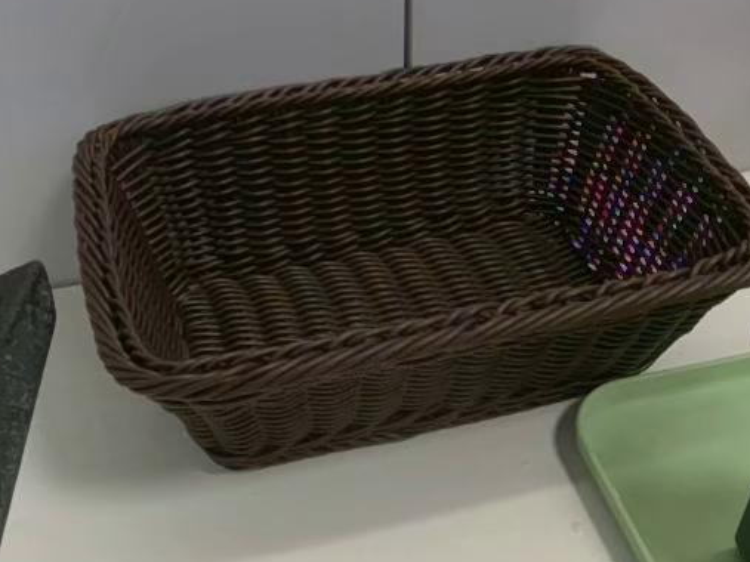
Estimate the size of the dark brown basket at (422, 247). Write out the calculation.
Actual size ≈ 29.6 cm
Opposite edges: (87, 313), (744, 180)
Size in pixels = √((744 - 87)² + (313 - 180)²) = 670 px
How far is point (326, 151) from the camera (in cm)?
51.6
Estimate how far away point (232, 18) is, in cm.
47.2
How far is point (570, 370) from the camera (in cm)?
44.3
